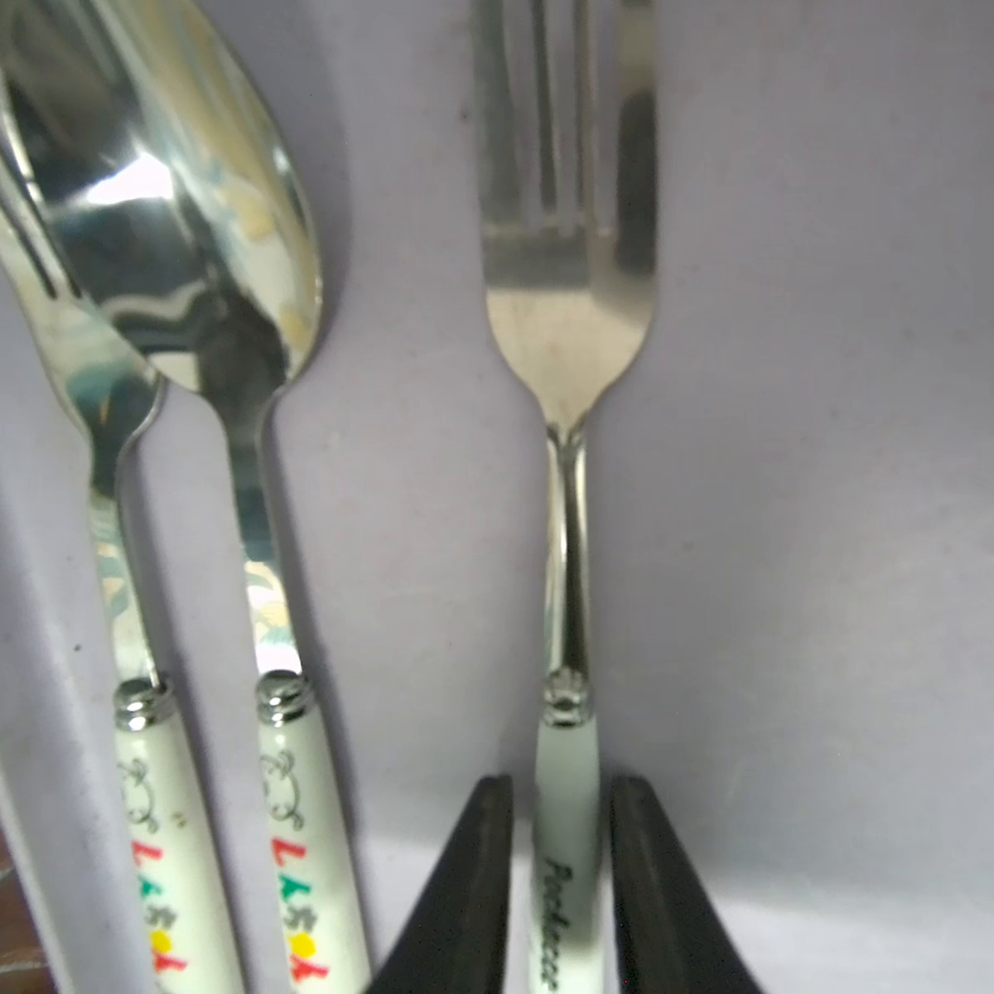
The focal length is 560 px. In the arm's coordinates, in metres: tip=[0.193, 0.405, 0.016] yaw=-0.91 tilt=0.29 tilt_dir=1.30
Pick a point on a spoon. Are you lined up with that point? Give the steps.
Spoon: at (181, 214)
Spot straight below the gripper: (562, 807)
Offset right in the image ≈ -0.047 m
Offset up in the image ≈ 0.086 m
Image right, in the arm's axes = (cos(yaw), sin(yaw)) = (cos(-0.91), sin(-0.91)) = (0.614, -0.790)
Image up, in the arm's axes = (-sin(yaw), cos(yaw)) = (0.790, 0.614)
Move = offset right × image right + offset up × image up = -0.047 × (0.614, -0.790) + 0.086 × (0.790, 0.614) = (0.039, 0.090) m
Goal = tip + move = (0.193, 0.405) + (0.039, 0.090) = (0.232, 0.495) m
Distance to move = √(0.039² + 0.090²) = 0.098 m
Lined up (within 0.02 m)? 0.098 ≥ 0.02, so no
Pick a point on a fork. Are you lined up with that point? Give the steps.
Fork: at (35, 258)
Spot straight below the gripper: (562, 807)
Offset right in the image ≈ -0.082 m
Offset up in the image ≈ 0.082 m
Image right, in the arm's axes = (cos(yaw), sin(yaw)) = (cos(-0.91), sin(-0.91)) = (0.614, -0.790)
Image up, in the arm's axes = (-sin(yaw), cos(yaw)) = (0.790, 0.614)
Move = offset right × image right + offset up × image up = -0.082 × (0.614, -0.790) + 0.082 × (0.790, 0.614) = (0.014, 0.115) m
Goal = tip + move = (0.193, 0.405) + (0.014, 0.115) = (0.207, 0.520) m
Distance to move = √(0.014² + 0.115²) = 0.116 m
Lined up (within 0.02 m)? 0.116 ≥ 0.02, so no
